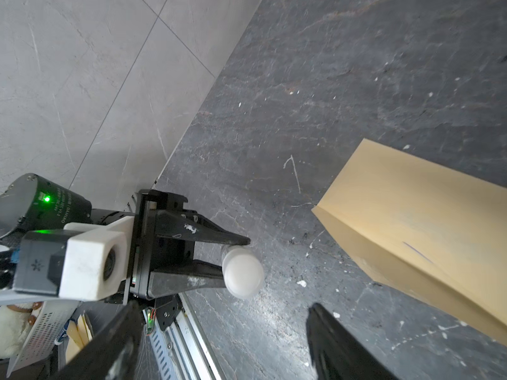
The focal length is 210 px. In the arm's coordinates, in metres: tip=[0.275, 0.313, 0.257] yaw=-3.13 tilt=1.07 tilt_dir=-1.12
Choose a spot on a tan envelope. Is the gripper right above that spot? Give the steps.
Tan envelope: pixel (427, 230)
Going straight down, the gripper lands at: (341, 303)
Gap right in the image ~ 0.105 m
Gap up in the image ~ 0.068 m
Image right, in the arm's axes = (cos(yaw), sin(yaw)) = (cos(-3.13), sin(-3.13)) = (-1.000, -0.012)
Image up, in the arm's axes = (-sin(yaw), cos(yaw)) = (0.012, -1.000)
Move = gap right * image right + gap up * image up = 0.105 * (-1.000, -0.012) + 0.068 * (0.012, -1.000) = (-0.104, -0.069) m
New position = tip + move = (0.275, 0.313) + (-0.104, -0.069) = (0.171, 0.244) m
Length of the move = sqrt((-0.104)**2 + (-0.069)**2) = 0.125 m
Lined up (within 0.02 m)? 0.125 >= 0.02, so no
